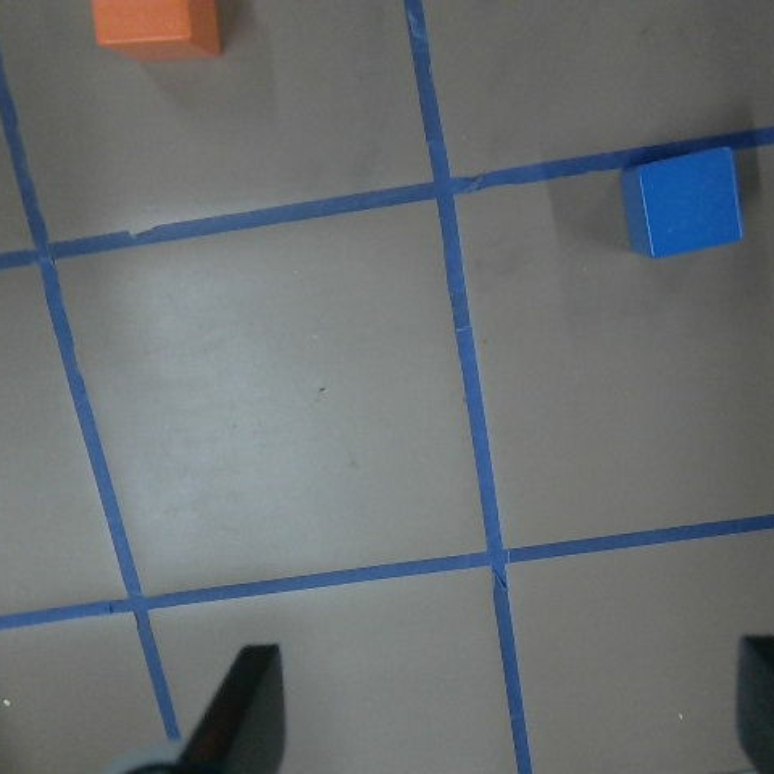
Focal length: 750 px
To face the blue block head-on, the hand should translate 11 centimetres to the right and 13 centimetres up.
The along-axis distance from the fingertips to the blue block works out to 25 centimetres.
